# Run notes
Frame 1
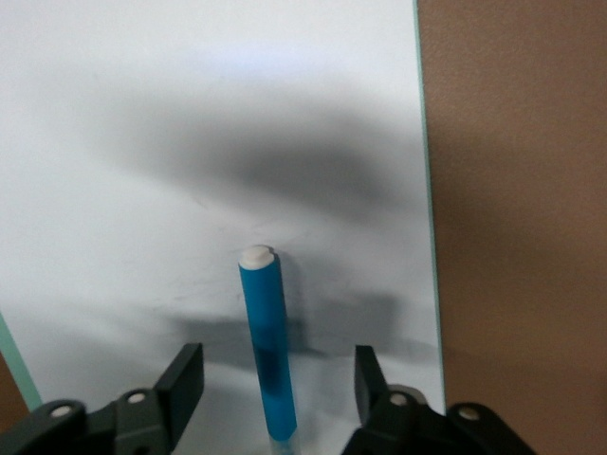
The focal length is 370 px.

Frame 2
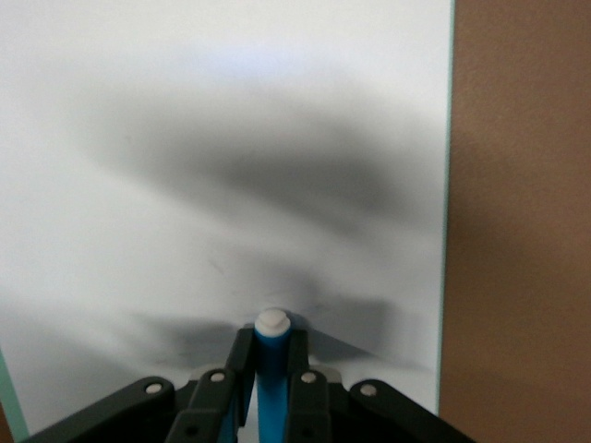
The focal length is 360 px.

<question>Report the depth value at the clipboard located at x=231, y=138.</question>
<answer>14.2 cm.</answer>
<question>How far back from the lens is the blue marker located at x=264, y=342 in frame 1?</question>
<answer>16.5 cm.</answer>
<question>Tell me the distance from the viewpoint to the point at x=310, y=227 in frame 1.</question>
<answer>16.1 cm.</answer>
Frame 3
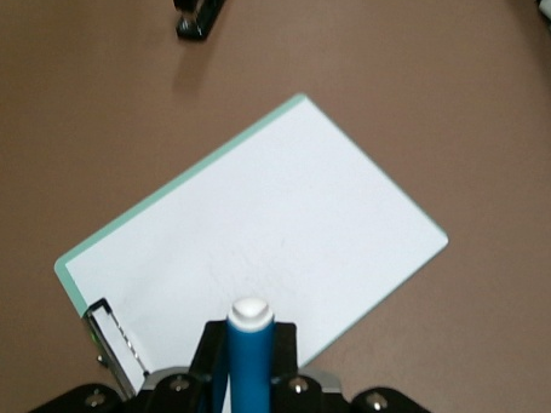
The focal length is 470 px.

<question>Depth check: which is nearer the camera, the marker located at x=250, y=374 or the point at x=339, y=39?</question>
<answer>The marker located at x=250, y=374.</answer>
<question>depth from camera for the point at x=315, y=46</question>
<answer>53.7 cm.</answer>
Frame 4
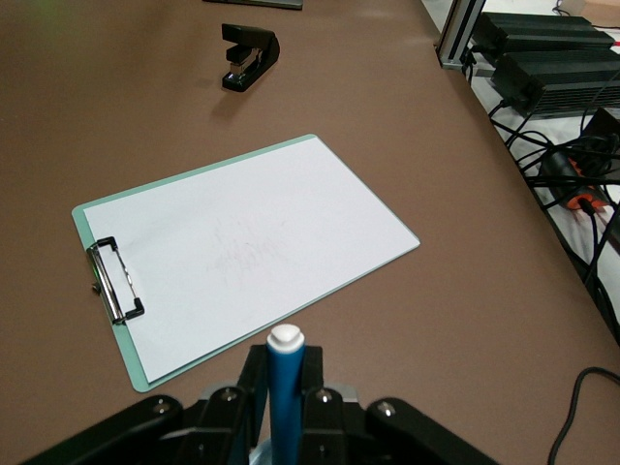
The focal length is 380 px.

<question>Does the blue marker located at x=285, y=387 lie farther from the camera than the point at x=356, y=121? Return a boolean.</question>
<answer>False</answer>
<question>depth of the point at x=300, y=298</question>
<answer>35.3 cm.</answer>
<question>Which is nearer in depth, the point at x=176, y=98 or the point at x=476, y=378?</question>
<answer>The point at x=476, y=378.</answer>
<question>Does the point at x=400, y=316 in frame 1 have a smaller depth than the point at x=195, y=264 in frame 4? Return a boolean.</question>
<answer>True</answer>
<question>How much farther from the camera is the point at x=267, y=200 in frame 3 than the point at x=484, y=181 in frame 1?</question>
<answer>31.0 cm.</answer>
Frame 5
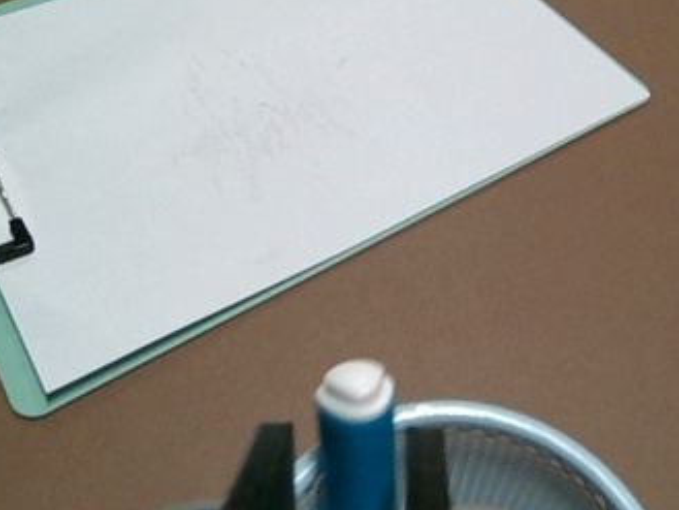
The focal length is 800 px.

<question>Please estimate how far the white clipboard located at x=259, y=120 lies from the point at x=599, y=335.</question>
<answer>17.4 cm.</answer>
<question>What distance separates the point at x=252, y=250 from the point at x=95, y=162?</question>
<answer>8.3 cm.</answer>
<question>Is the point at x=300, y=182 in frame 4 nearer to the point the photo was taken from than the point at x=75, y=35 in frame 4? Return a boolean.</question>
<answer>True</answer>
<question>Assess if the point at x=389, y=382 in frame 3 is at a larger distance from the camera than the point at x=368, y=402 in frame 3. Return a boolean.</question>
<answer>True</answer>
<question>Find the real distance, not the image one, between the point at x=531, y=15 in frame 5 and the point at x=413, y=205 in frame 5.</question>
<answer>15.0 cm.</answer>
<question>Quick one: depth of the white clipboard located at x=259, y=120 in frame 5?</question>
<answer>36.1 cm.</answer>
